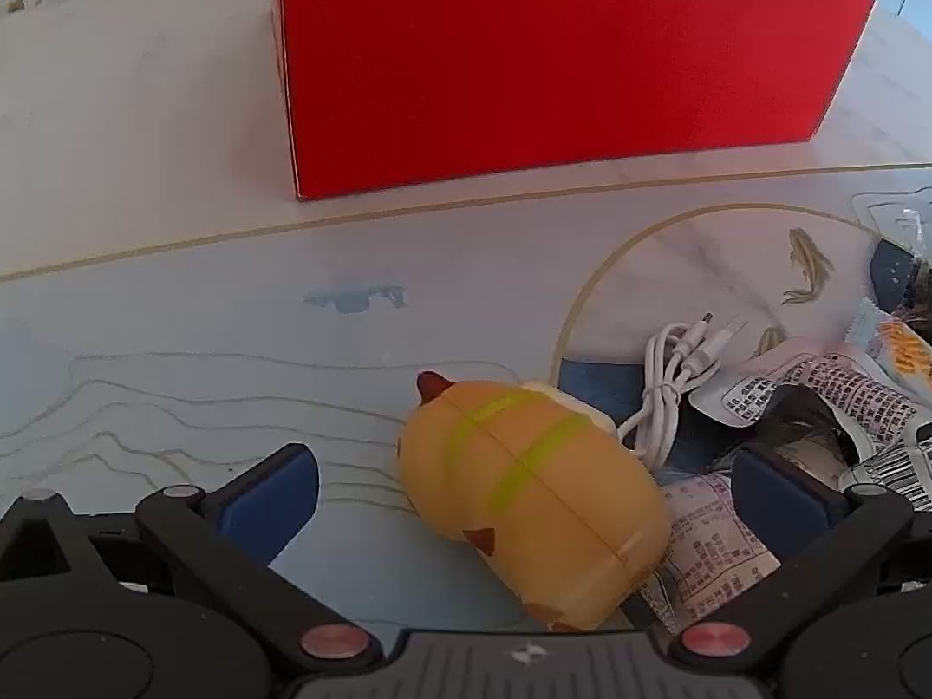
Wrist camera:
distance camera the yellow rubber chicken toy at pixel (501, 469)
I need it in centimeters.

About 14.0 centimeters.

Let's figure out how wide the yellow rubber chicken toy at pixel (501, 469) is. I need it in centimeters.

4.1 centimeters wide.

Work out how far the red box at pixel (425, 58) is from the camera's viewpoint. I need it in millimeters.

221 millimeters from the camera.

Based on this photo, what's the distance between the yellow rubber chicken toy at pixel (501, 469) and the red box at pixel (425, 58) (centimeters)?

approx 15.1 centimeters

